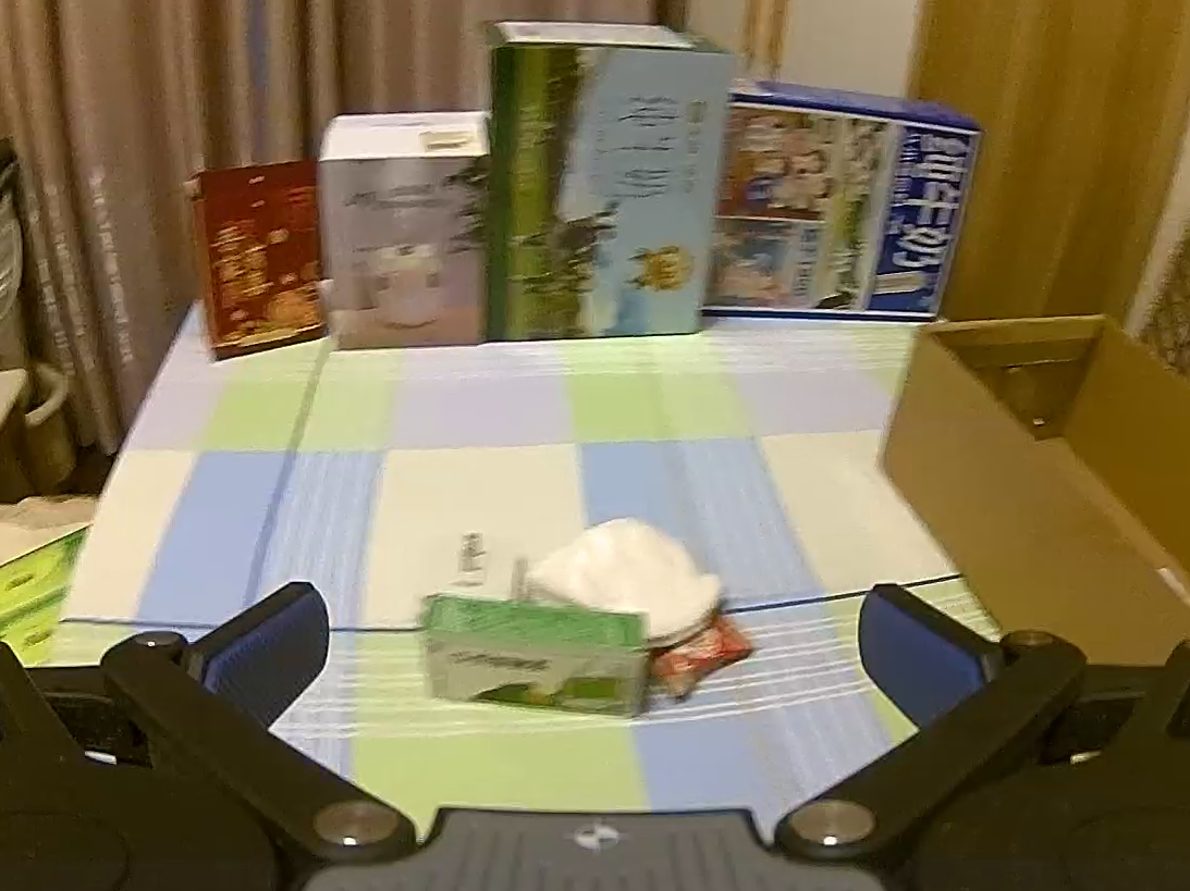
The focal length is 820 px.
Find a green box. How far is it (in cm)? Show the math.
Pixel: (510, 653)
Edge pixels: (424, 644), (648, 666)
Size in pixels = sqrt((648 - 424)^2 + (666 - 644)^2) = 225 px
True size: about 11.4 cm
Depth = focal length * true size / size in pixels = 820 * 11.4 / 225 = 41.5 cm
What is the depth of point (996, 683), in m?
0.082
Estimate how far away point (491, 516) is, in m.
0.543
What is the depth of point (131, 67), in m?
1.280
